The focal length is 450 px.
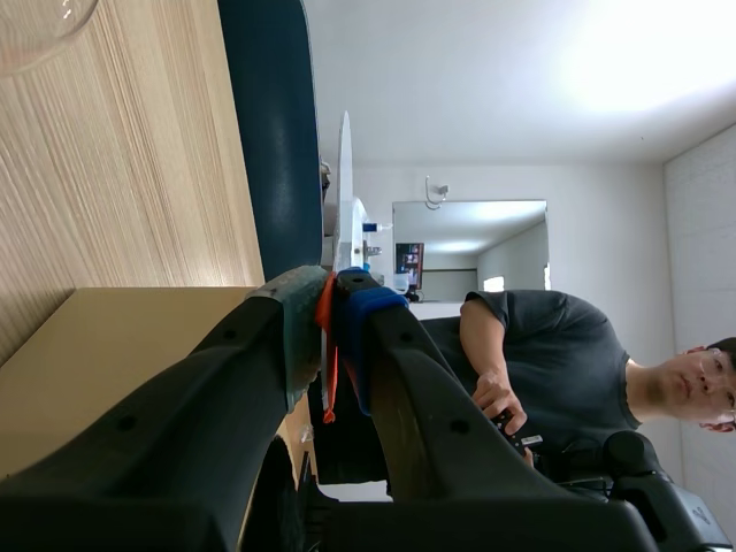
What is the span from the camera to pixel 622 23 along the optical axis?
141.2 centimetres

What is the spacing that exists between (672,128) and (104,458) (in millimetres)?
2622

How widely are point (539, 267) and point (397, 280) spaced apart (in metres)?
0.84

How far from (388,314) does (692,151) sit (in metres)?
2.84

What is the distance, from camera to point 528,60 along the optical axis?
1.63 meters

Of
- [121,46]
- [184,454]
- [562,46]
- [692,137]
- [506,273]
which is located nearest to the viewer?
[184,454]

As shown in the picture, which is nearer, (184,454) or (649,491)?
(184,454)

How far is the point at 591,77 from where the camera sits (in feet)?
5.63

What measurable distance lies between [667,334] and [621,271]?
0.42 m

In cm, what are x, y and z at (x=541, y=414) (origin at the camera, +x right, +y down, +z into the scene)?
(37.0, 31.4, 99.5)

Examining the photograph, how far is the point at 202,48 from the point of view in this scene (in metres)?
0.41

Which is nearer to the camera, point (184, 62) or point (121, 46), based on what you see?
point (121, 46)

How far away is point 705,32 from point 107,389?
75.70 inches

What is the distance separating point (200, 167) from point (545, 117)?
199.9 centimetres

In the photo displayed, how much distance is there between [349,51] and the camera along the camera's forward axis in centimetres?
160.2

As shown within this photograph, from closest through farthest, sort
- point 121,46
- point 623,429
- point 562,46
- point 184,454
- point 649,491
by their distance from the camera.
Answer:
1. point 184,454
2. point 121,46
3. point 649,491
4. point 623,429
5. point 562,46

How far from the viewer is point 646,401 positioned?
1001 mm

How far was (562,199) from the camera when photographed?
8.438 ft

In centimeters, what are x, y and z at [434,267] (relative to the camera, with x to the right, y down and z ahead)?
(40.0, -4.2, 304.9)

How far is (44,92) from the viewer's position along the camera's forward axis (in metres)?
0.22

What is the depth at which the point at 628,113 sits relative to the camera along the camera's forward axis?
78.26 inches

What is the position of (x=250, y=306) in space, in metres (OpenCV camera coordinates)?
(-0.026, 0.007, 0.095)
